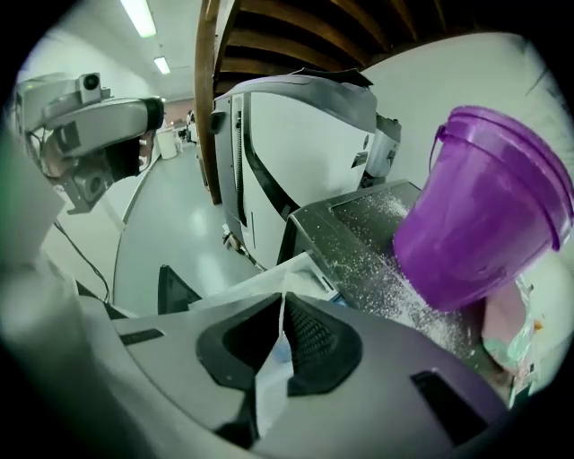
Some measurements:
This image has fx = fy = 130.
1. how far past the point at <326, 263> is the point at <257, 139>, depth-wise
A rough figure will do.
0.23 metres
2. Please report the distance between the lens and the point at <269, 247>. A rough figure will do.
0.58 metres
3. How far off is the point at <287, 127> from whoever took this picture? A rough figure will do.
0.29 metres
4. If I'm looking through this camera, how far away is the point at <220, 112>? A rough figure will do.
0.39 metres
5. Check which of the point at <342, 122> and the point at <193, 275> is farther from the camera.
The point at <193, 275>
